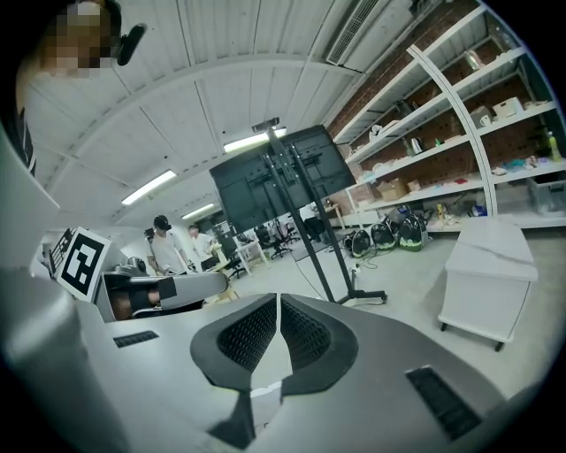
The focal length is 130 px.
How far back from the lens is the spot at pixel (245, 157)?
Roughly 111.7 cm
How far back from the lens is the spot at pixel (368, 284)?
Roughly 117.3 cm
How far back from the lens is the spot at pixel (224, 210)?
Roughly 110.8 cm
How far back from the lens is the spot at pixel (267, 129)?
Roughly 99.1 cm
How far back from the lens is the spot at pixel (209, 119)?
Roughly 162.2 cm
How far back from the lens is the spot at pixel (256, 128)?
Roughly 102.3 cm
